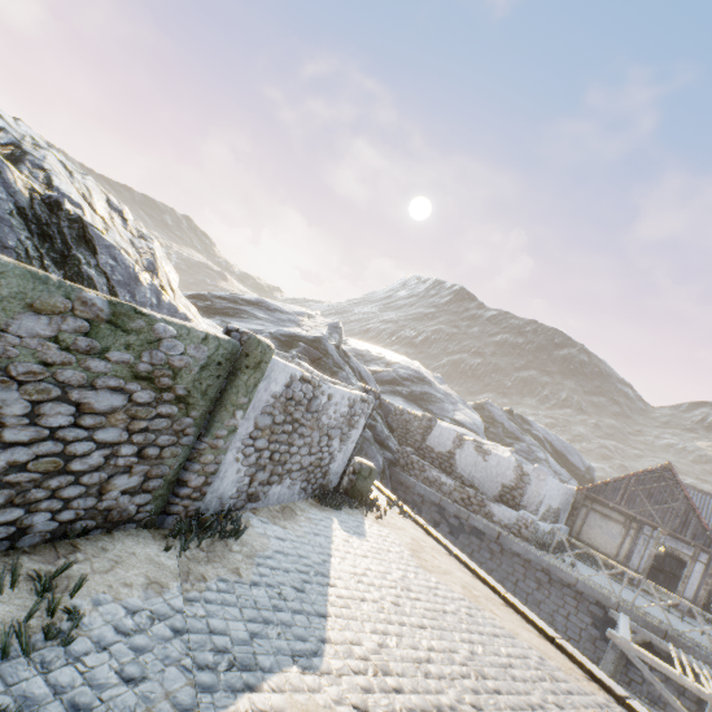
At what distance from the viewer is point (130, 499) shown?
5.70 m

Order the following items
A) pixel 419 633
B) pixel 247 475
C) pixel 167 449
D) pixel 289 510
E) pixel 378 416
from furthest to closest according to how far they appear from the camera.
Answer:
pixel 378 416 → pixel 289 510 → pixel 247 475 → pixel 419 633 → pixel 167 449

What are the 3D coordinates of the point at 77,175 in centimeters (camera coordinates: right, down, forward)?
(-876, -564, 1288)

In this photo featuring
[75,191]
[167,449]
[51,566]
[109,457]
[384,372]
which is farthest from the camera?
[384,372]

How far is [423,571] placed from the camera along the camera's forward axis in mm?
9453

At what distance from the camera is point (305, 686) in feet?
15.0

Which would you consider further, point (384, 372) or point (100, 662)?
point (384, 372)

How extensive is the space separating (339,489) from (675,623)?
14.9m

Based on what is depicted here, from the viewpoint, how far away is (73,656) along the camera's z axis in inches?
145

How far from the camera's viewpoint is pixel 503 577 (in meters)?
17.4

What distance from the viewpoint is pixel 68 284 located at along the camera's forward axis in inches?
161

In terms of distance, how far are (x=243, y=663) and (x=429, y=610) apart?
4369 millimetres

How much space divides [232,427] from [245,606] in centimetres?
254

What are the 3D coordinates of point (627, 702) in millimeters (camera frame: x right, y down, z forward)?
(4830, 6182, 7525)

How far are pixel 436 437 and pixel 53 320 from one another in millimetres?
19868

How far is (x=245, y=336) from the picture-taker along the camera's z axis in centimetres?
648

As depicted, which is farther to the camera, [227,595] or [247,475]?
[247,475]

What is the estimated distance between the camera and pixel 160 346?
5186 mm

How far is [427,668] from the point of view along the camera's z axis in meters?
5.94

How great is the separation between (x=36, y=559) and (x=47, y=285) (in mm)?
3042

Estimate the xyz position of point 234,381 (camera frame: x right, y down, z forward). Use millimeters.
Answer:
(-1891, 407, 6416)

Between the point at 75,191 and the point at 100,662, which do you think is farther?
the point at 75,191

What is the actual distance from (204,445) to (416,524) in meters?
8.74
